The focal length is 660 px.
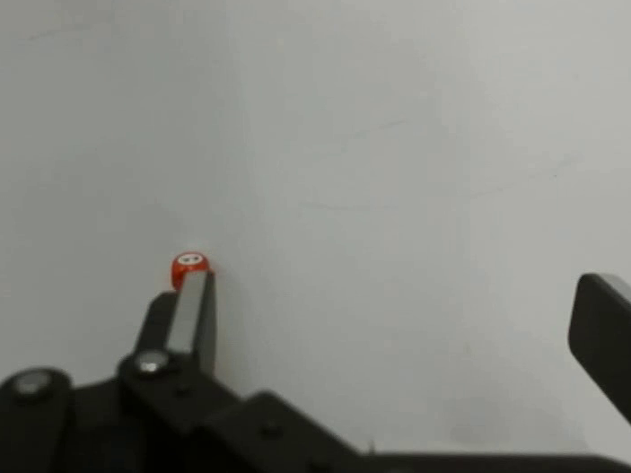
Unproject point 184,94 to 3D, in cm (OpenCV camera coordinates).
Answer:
(-4.0, -4.4, 19.9)

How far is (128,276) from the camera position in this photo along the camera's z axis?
22.6 cm

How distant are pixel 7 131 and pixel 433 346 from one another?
0.160 meters

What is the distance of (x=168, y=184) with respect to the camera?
0.692 feet

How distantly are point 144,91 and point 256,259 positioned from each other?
66 mm

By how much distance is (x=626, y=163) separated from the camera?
0.667 feet

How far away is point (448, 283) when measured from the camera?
0.728 feet

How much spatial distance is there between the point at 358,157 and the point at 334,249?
0.106 ft

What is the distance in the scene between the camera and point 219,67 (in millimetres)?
195

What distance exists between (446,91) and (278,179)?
0.188 ft

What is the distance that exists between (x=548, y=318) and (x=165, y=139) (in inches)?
5.48

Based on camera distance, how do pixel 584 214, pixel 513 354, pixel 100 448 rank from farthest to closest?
pixel 513 354 > pixel 584 214 > pixel 100 448

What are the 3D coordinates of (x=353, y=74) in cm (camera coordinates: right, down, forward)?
(1.1, -4.8, 19.4)

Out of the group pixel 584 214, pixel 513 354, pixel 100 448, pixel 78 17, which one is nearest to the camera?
pixel 100 448

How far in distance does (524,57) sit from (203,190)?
0.343ft

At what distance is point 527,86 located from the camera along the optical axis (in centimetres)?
19.5

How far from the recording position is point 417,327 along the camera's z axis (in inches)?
9.04

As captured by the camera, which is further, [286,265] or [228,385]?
[228,385]

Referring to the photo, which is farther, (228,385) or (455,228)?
(228,385)

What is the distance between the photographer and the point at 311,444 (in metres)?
0.090

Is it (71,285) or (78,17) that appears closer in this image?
(78,17)

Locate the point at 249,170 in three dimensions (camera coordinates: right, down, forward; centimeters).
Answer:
(-2.1, -2.1, 20.8)

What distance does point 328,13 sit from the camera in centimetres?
18.8
